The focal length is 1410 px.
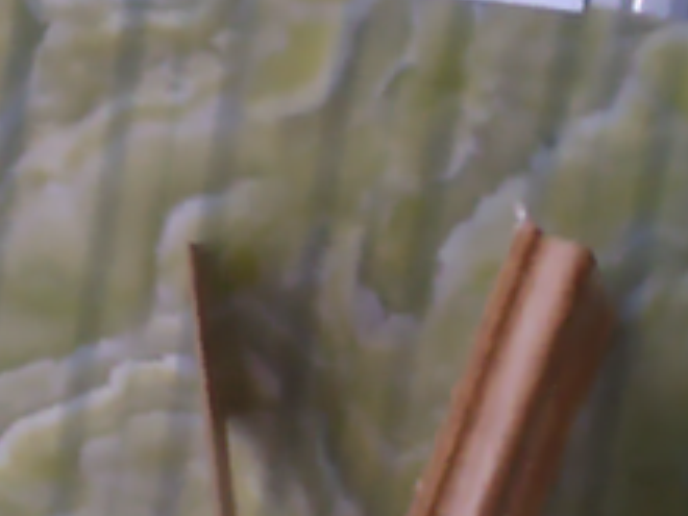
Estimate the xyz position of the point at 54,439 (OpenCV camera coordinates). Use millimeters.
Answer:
(-110, 69, 535)

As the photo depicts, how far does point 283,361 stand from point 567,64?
0.502 feet

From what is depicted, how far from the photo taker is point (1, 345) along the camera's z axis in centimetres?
53.5

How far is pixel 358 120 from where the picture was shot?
531 mm

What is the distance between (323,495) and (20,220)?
0.507 feet

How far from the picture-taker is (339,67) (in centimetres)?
53.0

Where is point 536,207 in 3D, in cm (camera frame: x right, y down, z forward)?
(7.2, -1.9, 53.0)

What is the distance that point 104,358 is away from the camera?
21.02 inches

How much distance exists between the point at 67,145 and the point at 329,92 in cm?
10.0

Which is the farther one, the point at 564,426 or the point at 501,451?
the point at 564,426

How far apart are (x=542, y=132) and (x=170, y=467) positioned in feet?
0.619

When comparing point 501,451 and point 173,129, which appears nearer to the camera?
point 501,451

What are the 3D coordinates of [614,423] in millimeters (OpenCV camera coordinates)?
(102, 63, 531)

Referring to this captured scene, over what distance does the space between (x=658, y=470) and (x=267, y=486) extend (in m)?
0.149

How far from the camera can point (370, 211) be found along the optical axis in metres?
0.531

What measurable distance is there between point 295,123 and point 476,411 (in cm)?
27.1

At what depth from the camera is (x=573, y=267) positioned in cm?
27.5

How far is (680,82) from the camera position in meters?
0.529

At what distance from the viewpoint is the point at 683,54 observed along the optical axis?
528 mm

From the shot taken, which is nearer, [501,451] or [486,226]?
[501,451]

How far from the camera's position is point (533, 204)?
1.739ft
